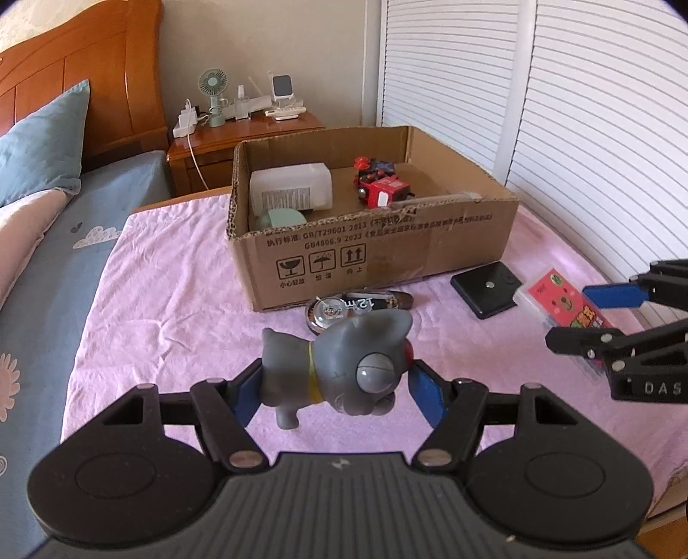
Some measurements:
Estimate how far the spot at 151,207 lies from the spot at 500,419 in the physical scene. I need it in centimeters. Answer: Estimated: 48.1 cm.
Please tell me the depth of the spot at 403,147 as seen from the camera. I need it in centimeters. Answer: Roughly 44.2 cm.
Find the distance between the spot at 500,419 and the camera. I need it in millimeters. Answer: 85 mm.
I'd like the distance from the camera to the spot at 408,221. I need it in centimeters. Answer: Roughly 23.3 cm from the viewpoint.
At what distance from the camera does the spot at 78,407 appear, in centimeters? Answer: About 17.9 cm from the camera.
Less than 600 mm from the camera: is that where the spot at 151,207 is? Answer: yes
